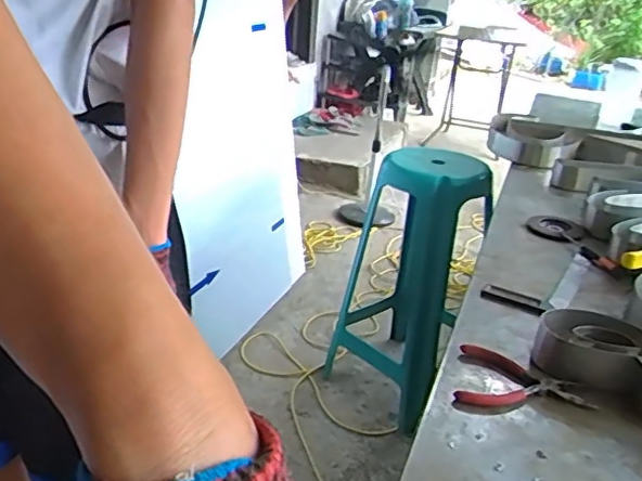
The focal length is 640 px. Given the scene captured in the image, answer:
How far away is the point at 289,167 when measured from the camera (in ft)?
7.624

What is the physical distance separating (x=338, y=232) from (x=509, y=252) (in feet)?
6.072

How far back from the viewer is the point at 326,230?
9.800ft

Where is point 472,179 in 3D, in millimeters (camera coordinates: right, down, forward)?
(397, -161, 1682)

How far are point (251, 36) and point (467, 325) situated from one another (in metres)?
1.539

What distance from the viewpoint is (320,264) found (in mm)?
2637

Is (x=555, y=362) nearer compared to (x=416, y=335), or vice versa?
(x=555, y=362)

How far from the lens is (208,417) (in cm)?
17.4

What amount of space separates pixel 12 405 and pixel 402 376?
4.164 ft

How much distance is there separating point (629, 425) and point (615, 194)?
67.9 centimetres

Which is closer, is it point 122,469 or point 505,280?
point 122,469

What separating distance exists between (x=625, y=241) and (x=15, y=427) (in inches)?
39.19

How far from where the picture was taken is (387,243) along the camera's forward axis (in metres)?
2.983

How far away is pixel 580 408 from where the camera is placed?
0.702 meters

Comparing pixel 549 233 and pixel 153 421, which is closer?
pixel 153 421

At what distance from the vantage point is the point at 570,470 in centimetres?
61.3

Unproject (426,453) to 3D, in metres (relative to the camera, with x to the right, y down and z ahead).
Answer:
(0.101, 0.204, 0.611)

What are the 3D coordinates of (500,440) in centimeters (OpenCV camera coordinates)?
(18.0, 20.0, 64.2)

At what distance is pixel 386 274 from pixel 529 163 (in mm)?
1088

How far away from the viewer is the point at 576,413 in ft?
2.291

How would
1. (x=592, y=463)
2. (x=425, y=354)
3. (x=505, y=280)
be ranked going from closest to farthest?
(x=592, y=463), (x=505, y=280), (x=425, y=354)

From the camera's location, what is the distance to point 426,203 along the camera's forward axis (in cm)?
165.1

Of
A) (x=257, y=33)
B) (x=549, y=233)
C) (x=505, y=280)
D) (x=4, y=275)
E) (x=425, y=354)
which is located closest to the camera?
(x=4, y=275)
